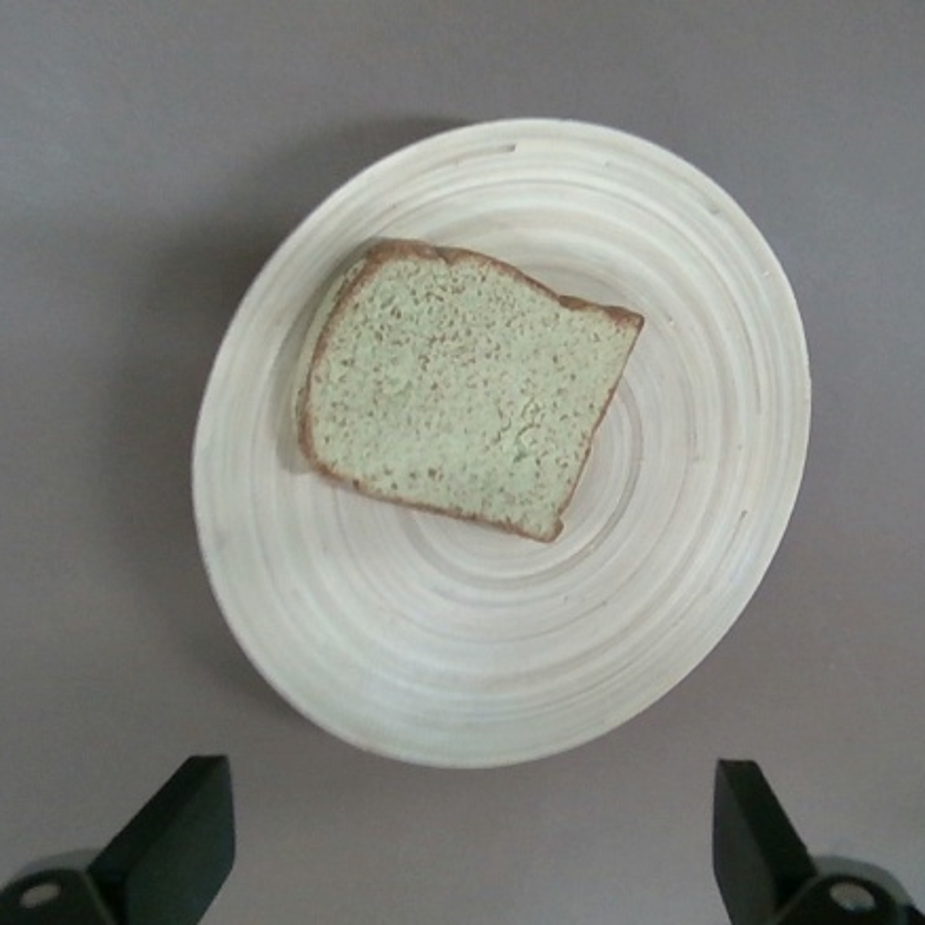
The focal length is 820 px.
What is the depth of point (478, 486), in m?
0.374
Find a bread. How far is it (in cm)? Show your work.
Location: (459, 385)
Edge pixels: (409, 503), (502, 263)
Size in pixels = √((502 - 409)² + (503 - 263)²) = 257 px
Actual size ≈ 10.9 cm
Depth = focal length · actual size / size in pixels = 820 · 10.9 / 257 = 34.8 cm
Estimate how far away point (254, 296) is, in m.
0.301
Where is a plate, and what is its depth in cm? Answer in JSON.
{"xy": [448, 643], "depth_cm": 41.2}
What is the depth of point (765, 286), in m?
0.396
